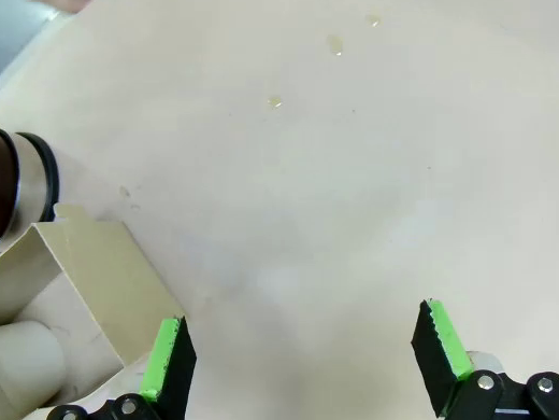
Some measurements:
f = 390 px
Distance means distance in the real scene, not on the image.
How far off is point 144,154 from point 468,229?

233 mm

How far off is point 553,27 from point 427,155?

212 mm

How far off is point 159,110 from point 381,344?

224 mm

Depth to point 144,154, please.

264 mm

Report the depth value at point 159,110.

270 mm

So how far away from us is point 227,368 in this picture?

237 mm

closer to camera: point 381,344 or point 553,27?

point 381,344

